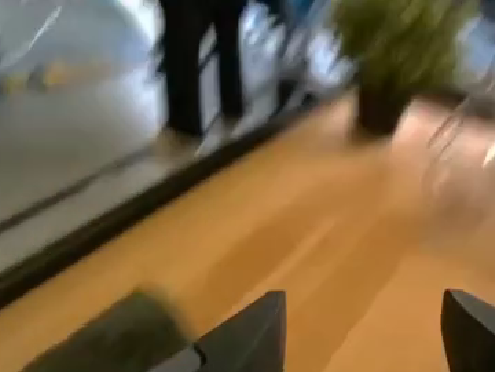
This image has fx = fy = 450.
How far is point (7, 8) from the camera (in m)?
3.838
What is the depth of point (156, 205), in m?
0.469
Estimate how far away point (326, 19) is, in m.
0.538
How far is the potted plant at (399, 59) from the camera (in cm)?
51.8
